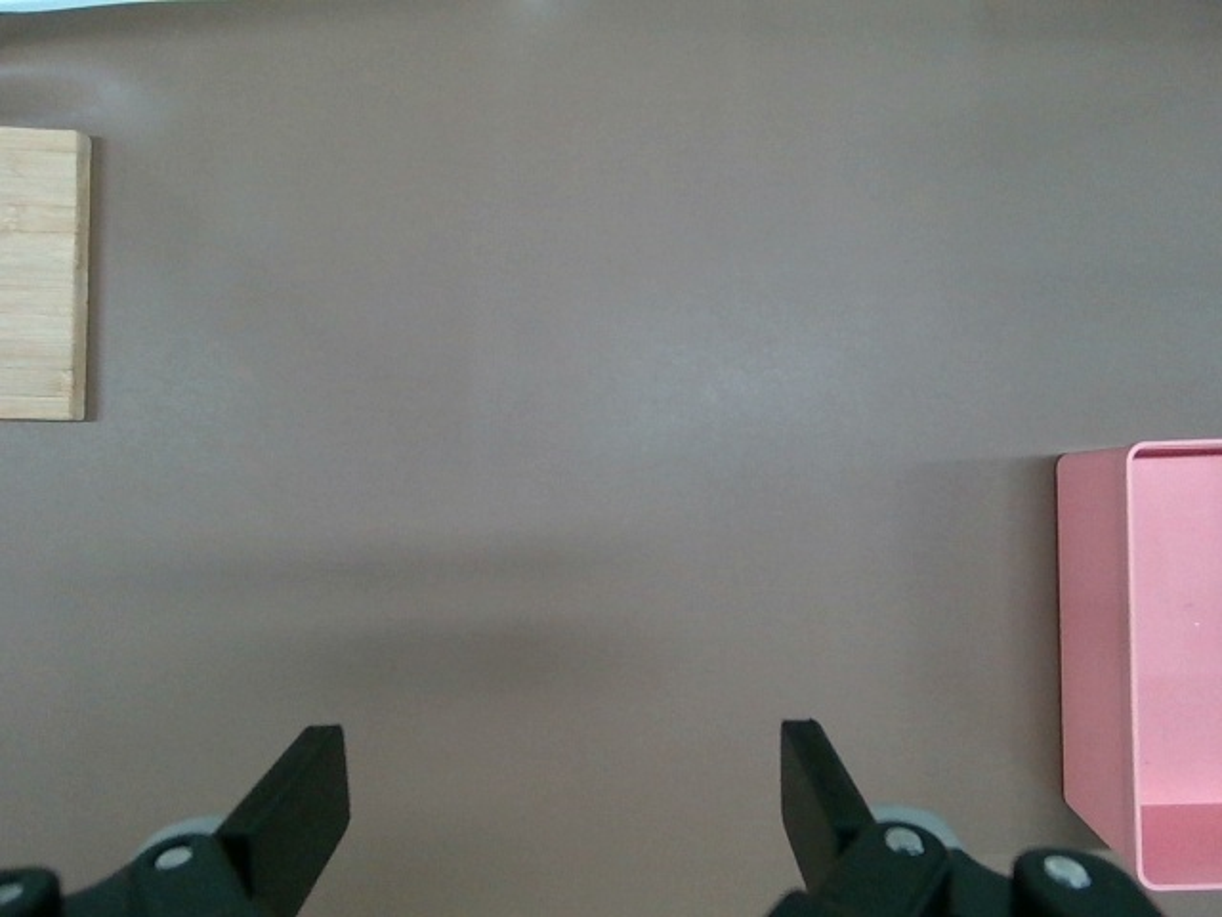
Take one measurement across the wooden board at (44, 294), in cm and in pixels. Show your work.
Physical span: about 23.7 cm
Endpoints: (44, 130), (44, 419)
Apparent span = 419 - 130 = 289 px
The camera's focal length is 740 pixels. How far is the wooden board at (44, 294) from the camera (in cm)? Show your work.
Depth = focal length * physical span / apparent span = 740 * 23.7 / 289 = 60.7 cm
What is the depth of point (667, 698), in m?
0.624
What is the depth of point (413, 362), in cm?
62.2
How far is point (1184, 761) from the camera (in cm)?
62.2
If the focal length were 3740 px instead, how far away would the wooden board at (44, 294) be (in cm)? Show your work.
Depth = focal length * physical span / apparent span = 3740 * 23.7 / 289 = 306.7 cm
